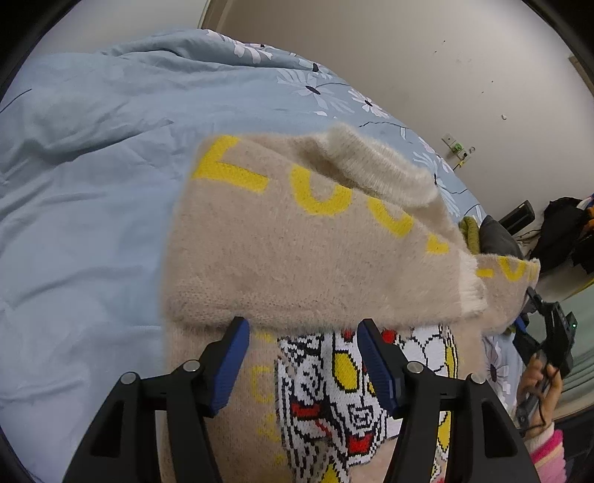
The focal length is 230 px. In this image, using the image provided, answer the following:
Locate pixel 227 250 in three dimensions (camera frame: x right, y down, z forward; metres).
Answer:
(-0.042, -0.004, 0.125)

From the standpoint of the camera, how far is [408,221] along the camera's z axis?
18.6 centimetres

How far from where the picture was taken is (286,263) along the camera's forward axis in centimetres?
13.7

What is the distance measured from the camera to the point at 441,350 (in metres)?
0.18

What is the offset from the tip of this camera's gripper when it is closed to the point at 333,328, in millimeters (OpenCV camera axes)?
(21, 9, 8)

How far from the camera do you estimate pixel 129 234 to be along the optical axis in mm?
164

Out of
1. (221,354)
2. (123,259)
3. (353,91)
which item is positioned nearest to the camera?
(221,354)

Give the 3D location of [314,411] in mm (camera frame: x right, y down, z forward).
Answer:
(8, 90, 113)

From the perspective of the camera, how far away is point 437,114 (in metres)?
1.19

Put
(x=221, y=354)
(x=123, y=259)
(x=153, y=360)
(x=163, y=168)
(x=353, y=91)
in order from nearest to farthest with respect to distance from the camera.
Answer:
1. (x=221, y=354)
2. (x=153, y=360)
3. (x=123, y=259)
4. (x=163, y=168)
5. (x=353, y=91)

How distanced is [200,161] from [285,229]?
0.08 m

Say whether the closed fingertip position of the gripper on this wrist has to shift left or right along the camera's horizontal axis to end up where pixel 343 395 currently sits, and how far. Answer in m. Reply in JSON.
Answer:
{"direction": "right", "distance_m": 0.028}

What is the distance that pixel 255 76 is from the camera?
416 millimetres

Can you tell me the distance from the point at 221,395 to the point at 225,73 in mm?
578

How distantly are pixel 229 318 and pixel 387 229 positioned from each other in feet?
0.44

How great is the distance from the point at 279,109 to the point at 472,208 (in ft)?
2.10

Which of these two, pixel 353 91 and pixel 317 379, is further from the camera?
pixel 353 91

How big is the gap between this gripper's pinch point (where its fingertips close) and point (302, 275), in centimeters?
2.6

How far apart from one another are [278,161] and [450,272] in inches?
7.82

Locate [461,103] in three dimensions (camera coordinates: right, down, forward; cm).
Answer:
(113.4, -109.5, 101.7)

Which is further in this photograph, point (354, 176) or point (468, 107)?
point (468, 107)

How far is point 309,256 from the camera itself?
0.14 metres

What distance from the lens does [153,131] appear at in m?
0.20

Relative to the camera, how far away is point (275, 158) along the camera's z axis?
0.505 ft

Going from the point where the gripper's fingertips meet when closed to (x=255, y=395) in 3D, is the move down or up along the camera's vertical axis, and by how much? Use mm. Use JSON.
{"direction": "down", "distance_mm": 37}

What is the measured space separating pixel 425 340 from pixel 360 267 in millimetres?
98

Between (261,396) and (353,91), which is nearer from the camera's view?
(261,396)
